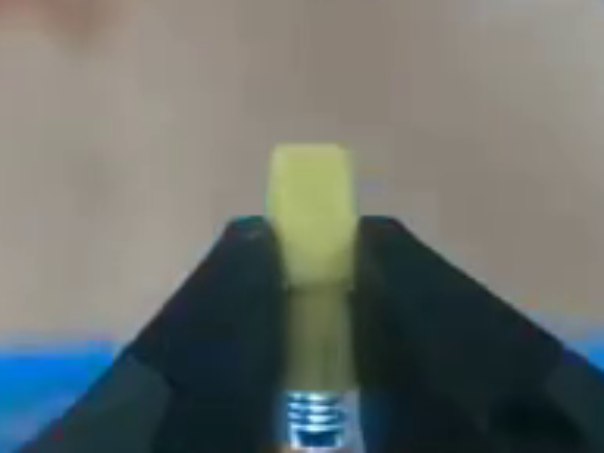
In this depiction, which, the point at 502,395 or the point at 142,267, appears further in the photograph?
the point at 142,267

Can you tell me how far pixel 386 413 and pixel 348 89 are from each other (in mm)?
269

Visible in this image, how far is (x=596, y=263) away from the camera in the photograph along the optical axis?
0.302 metres

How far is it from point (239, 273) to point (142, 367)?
0.018 meters

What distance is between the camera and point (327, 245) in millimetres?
107

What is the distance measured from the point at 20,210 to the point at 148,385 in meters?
0.310

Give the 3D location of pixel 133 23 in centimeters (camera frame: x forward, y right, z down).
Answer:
(39.7, -6.8, -8.1)

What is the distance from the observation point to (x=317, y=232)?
0.108 metres

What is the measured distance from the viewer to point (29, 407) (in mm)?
320

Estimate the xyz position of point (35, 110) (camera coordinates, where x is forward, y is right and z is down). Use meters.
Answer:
(0.387, -0.104, -0.045)

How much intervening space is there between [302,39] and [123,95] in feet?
0.233

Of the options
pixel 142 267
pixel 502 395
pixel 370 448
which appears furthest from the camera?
pixel 142 267

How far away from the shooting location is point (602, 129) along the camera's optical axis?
0.323m

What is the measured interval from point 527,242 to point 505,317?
23.6 cm

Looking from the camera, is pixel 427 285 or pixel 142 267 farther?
pixel 142 267

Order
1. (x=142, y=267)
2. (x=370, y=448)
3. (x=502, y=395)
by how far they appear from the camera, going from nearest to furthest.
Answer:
(x=502, y=395) → (x=370, y=448) → (x=142, y=267)

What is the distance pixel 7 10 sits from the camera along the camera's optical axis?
0.420 metres

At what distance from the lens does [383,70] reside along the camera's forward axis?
1.167 feet

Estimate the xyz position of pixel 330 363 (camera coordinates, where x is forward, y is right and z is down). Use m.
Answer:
(0.107, 0.003, 0.014)

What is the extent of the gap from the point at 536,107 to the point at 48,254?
172 mm

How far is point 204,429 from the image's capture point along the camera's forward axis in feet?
0.207

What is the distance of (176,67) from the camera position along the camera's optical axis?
38.0 cm
